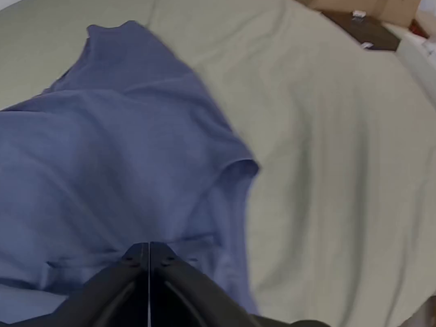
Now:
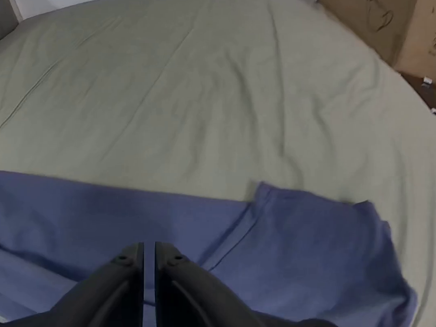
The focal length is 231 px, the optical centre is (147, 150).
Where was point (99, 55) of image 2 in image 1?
out of view
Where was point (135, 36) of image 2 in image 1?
[18, 44]
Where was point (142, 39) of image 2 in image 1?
[22, 46]
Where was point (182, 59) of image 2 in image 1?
[48, 59]
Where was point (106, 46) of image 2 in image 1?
out of view
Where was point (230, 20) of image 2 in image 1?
out of view
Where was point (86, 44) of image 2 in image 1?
out of view
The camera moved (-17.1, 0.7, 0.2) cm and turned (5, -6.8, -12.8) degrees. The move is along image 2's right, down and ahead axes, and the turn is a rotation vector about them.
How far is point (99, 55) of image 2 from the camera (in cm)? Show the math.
Match in image 1: out of view, so can't triangulate
Estimated depth ≈ 49.1 cm
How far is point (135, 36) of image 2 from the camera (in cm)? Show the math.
Match in image 1: (18, 44)
Lens distortion: too large to triangulate
Estimated depth ≈ 53.5 cm
